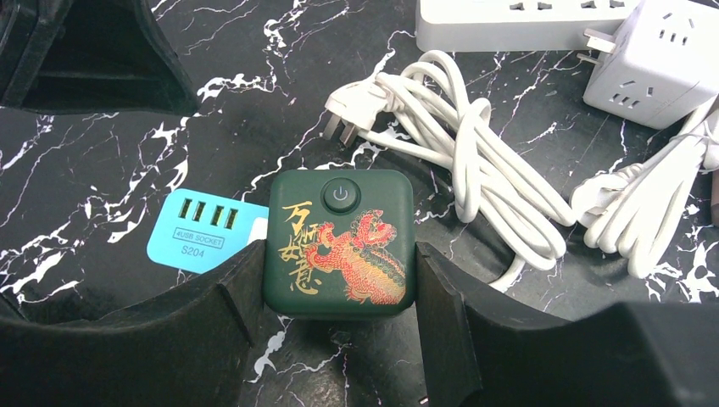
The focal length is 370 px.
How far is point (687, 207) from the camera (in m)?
0.241
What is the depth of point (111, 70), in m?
0.151
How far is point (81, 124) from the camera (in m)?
0.288
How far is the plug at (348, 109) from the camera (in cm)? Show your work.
Physical size ≈ 3.3 cm
Edges: (330, 96), (371, 126)
Size in the image = sqrt((371 - 330)^2 + (126 - 96)^2) = 51 px
Distance from the camera = focal length * physical size / size in the image = 370 * 3.3 / 51 = 23.9 cm
